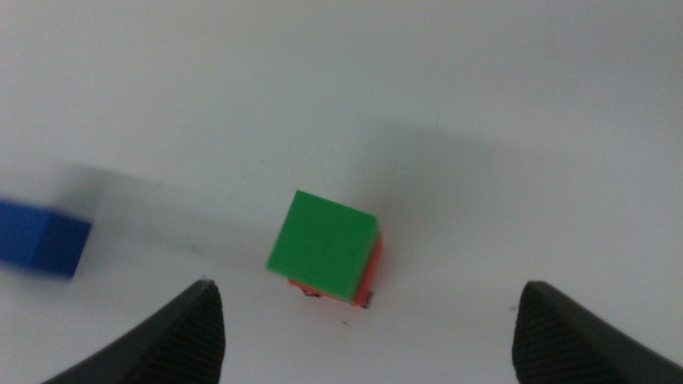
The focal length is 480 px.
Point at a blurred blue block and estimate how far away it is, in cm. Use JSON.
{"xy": [40, 239], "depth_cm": 35.3}
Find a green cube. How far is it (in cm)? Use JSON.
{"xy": [323, 244], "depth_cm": 27.2}
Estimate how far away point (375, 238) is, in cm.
30.5
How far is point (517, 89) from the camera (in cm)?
39.5
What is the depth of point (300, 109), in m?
0.409
